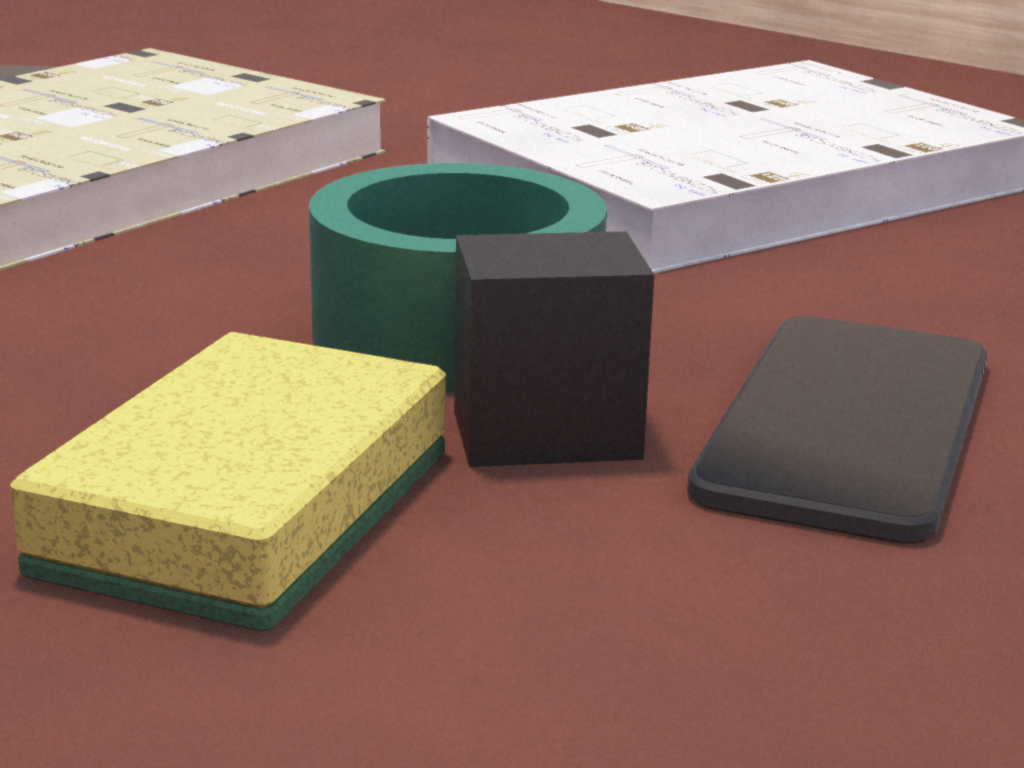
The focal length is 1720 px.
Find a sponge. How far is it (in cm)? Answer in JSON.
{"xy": [231, 479], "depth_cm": 43.6}
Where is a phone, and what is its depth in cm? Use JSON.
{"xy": [845, 430], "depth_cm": 52.0}
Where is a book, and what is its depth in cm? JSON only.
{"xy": [748, 155], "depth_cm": 73.2}
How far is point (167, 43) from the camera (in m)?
1.03
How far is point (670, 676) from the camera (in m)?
0.41
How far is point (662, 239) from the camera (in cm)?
67.0
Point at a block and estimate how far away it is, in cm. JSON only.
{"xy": [551, 347], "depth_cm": 49.8}
